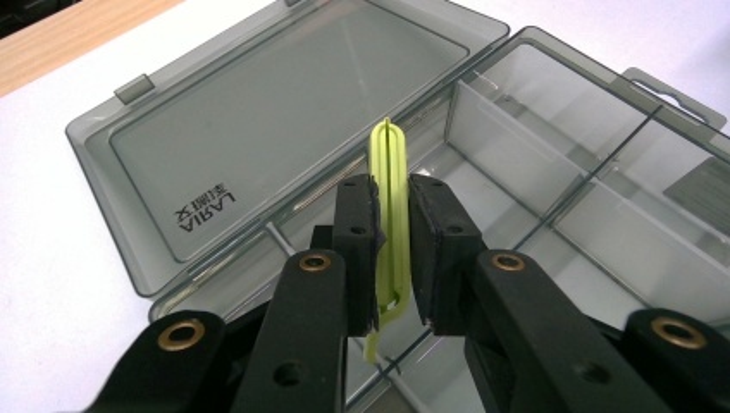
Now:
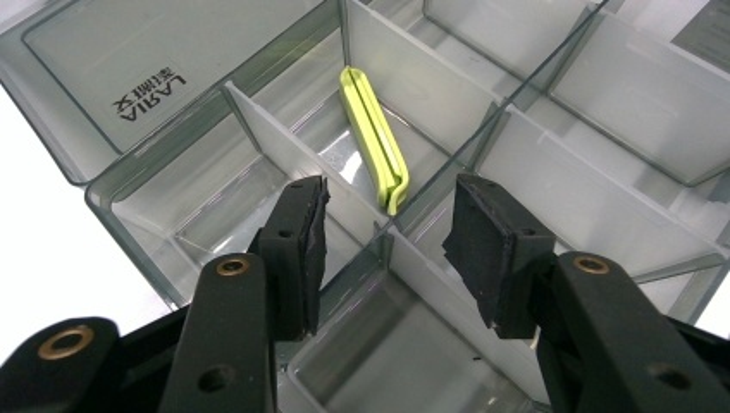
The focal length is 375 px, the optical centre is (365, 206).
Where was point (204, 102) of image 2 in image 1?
[250, 243]
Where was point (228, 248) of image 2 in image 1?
hidden
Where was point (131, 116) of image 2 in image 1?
[188, 226]
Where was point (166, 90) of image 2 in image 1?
[218, 205]
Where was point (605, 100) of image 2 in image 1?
[601, 243]
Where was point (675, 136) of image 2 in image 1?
[665, 287]
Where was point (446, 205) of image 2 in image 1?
hidden
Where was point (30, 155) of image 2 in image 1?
[104, 246]
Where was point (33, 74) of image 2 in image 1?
[114, 174]
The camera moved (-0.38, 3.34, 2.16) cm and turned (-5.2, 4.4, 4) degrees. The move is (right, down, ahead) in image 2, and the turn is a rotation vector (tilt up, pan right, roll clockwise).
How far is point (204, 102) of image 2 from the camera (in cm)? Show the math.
In image 1: (250, 243)
Lens distortion: small
Without the rotation = (250, 243) rotated by (5.2, -4.4, -4) degrees = (220, 218)
Shift in y = 218 - 102 = 116 px
Pixels from centre = 218 - 206 = 12 px
Depth = (focal length × move down - pixels from centre × move ahead) / shift = (375 × 3.34 - 12 × 2.16) / 116 = (1252.5 - 25.92) / 116 = 1226.58 / 116 = 10.6 cm
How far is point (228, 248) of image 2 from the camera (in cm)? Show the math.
In image 1: hidden, so can't triangulate
Estimated depth ≈ 13.2 cm
